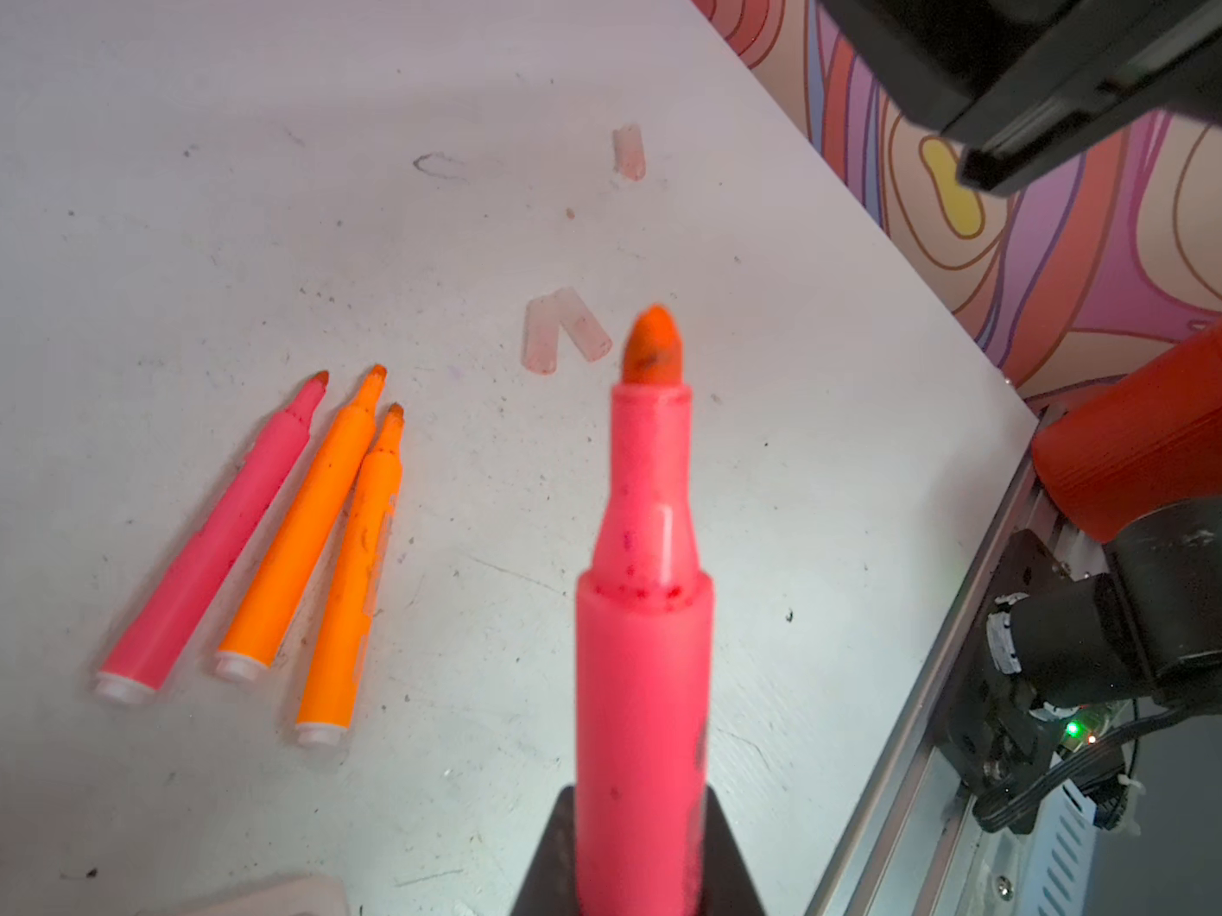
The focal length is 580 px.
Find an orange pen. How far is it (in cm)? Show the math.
Location: (344, 634)
Opposite edges: (317, 746), (401, 408)
Size in the image = √((401 − 317)² + (746 − 408)²) = 348 px
True size ≈ 12.0 cm
Depth = focal length × true size / size in the image = 580 × 12.0 / 348 = 20.0 cm
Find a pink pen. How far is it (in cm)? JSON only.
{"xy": [148, 648], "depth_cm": 16.9}
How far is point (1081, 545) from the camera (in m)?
0.463
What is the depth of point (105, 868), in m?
0.157
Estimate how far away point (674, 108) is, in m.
0.455
